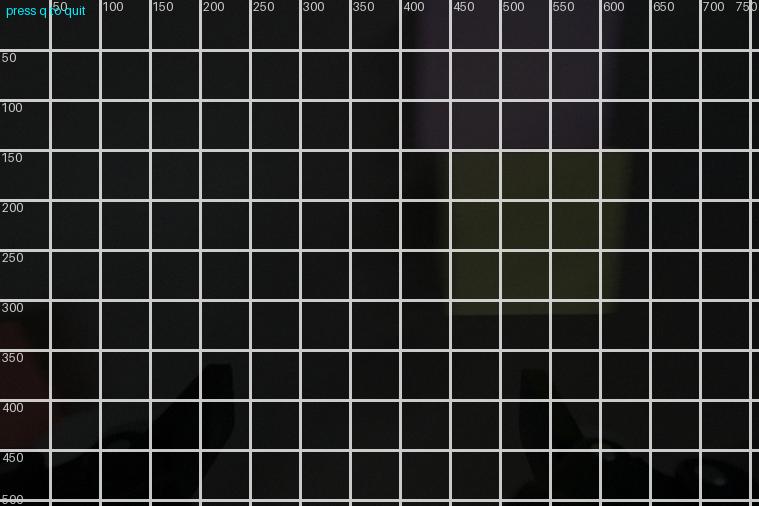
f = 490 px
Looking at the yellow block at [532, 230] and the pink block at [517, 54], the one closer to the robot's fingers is the yellow block.
